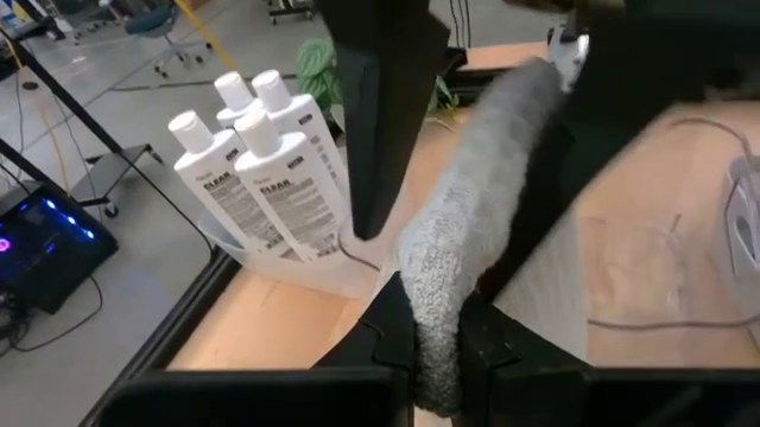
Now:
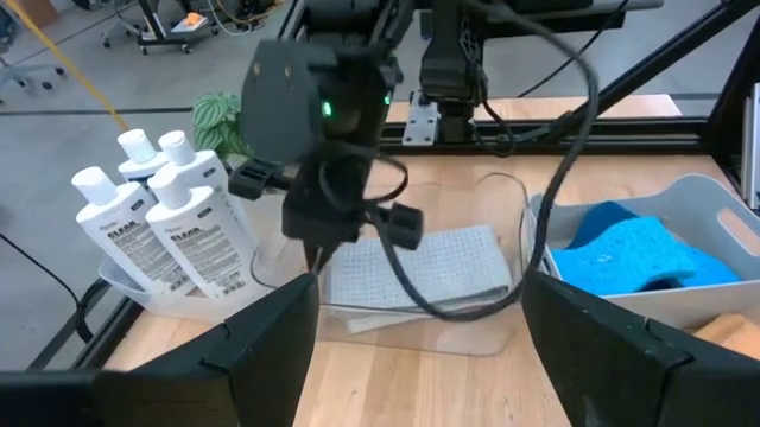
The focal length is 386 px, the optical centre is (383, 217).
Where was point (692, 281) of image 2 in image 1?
out of view
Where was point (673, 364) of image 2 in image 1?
on the gripper
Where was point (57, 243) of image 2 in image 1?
hidden
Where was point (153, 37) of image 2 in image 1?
[282, 7]
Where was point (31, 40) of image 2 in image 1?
[188, 20]
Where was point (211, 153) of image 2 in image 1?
[308, 97]
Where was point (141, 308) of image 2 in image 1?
[239, 266]
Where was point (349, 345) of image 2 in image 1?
hidden
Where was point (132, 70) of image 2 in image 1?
[263, 40]
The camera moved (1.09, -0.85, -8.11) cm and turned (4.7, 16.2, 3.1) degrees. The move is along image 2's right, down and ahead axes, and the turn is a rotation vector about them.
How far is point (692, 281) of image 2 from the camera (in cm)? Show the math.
Match in image 1: out of view, so can't triangulate
Depth by eye ≈ 35.0 cm
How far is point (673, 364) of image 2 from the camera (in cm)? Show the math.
Match in image 1: it moves with the camera, so can't triangulate
Depth by eye ≈ 5.8 cm
